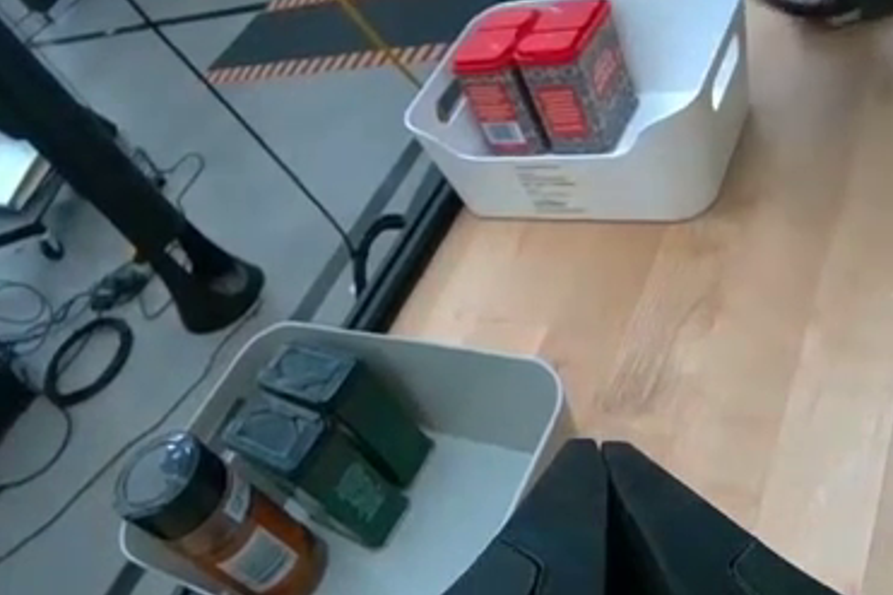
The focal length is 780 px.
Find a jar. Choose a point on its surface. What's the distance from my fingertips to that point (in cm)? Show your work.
Where the fingertips would meet: pixel (593, 489), depth ~ 11.0 cm
Jar: pixel (181, 497), depth ~ 32.6 cm
Ahead = object depth - fingertip depth = 32.6 - 11.0 = 21.6 cm
Right of the fingertips ~ -15.3 cm
Down from the fingertips ~ 4.2 cm
Distance = sqrt(ahead**2 + right**2 + down**2) = sqrt(21.6**2 + (-15.3)**2 + 4.2**2) = 26.8 cm
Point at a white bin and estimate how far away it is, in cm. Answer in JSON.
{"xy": [641, 184], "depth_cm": 44.8}
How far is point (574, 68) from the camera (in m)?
0.48
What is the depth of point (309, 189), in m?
2.34
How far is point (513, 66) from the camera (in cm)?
49.6
